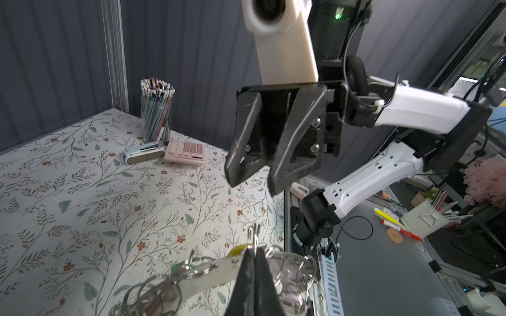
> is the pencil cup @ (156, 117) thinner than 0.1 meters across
Yep.
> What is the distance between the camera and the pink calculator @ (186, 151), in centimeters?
58.8 centimeters.
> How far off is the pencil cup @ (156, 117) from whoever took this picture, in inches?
21.4 inches.
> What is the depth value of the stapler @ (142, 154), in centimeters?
51.7 centimeters.
